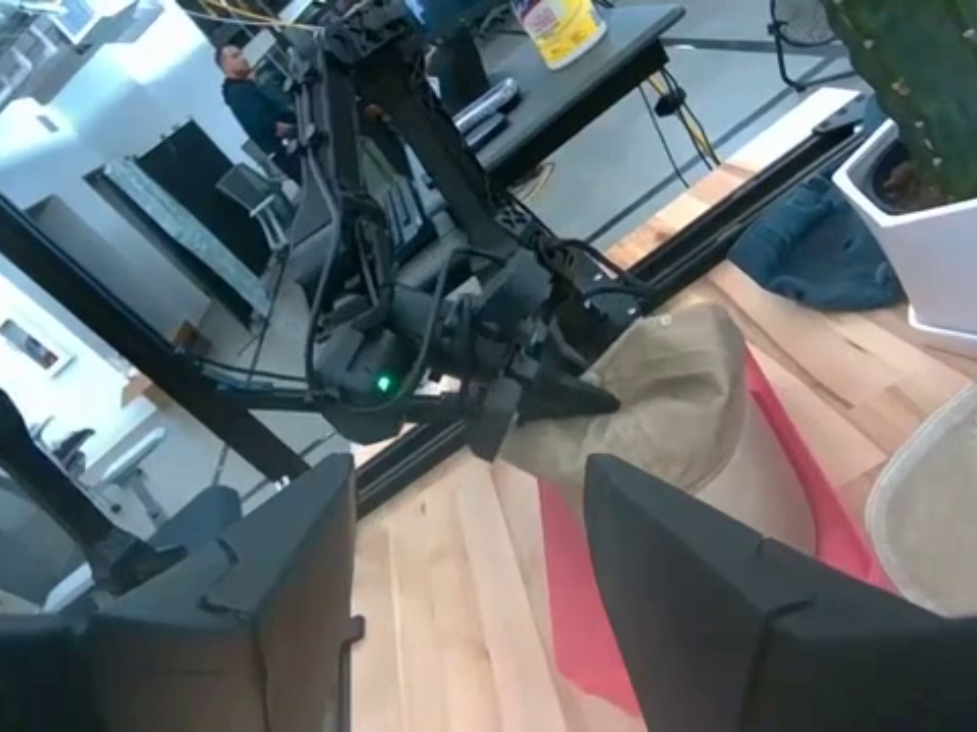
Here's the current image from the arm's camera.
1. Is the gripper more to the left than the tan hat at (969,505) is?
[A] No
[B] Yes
B
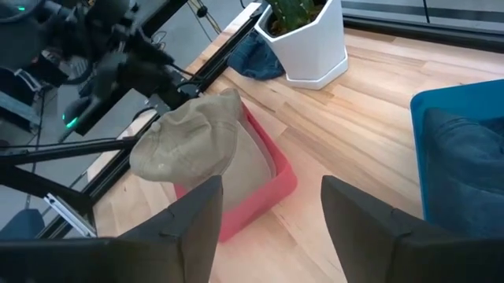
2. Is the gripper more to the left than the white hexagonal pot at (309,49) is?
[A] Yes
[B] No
A
